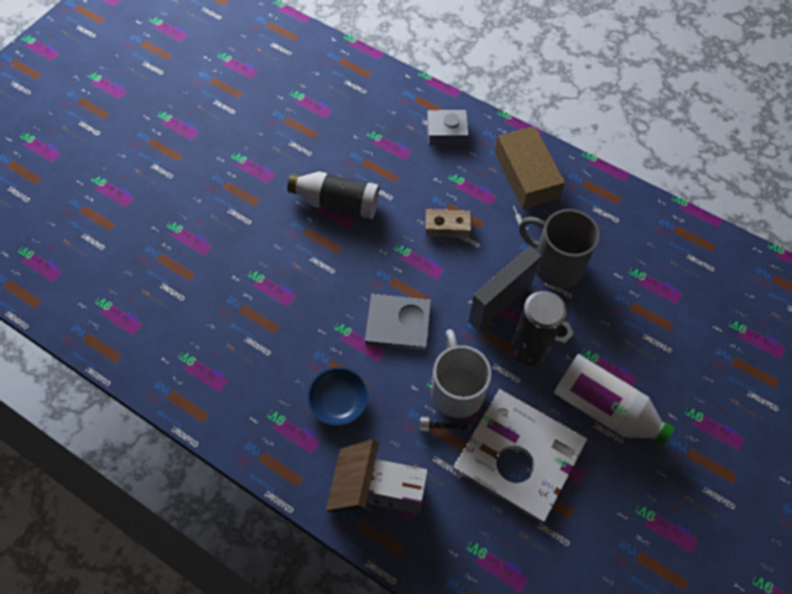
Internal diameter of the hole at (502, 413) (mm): 18
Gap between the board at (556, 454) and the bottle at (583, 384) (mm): 29
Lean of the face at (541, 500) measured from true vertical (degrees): 90
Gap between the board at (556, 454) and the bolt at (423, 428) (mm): 7
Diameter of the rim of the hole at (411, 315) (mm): 38
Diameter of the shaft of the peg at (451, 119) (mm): 26
